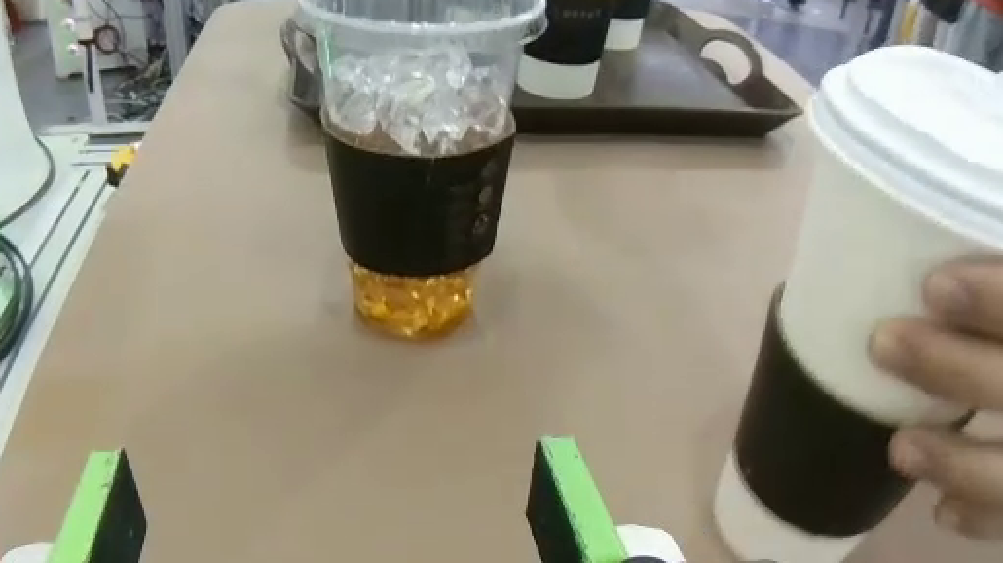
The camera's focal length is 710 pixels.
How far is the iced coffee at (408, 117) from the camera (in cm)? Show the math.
True size ≈ 7.4 cm
Opposite edges: (319, 97), (513, 141)
Size in pixels = sqrt((513 - 319)^2 + (141 - 97)^2) = 199 px
Depth = focal length * true size / size in pixels = 710 * 7.4 / 199 = 26.4 cm
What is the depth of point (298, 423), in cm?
26.9
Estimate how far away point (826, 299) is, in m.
0.151
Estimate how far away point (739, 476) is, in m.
0.202
